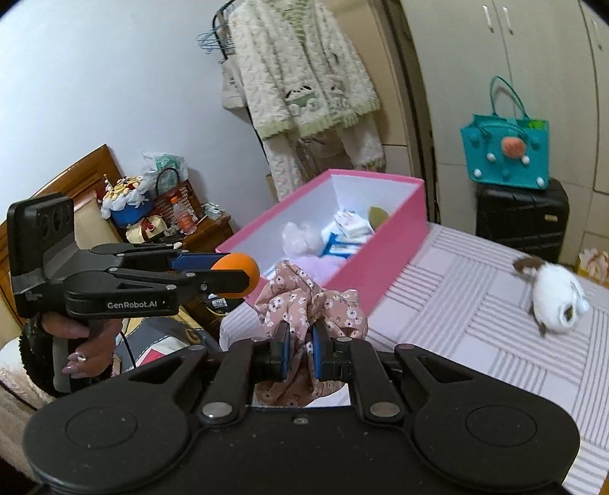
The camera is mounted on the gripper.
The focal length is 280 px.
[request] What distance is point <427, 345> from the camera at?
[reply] 311 millimeters
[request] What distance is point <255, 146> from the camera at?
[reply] 1568 millimeters
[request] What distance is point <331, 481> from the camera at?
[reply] 38 millimeters
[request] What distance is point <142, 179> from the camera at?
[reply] 1080 millimeters
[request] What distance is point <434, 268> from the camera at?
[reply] 407 millimeters
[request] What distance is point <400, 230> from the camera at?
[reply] 381 millimeters
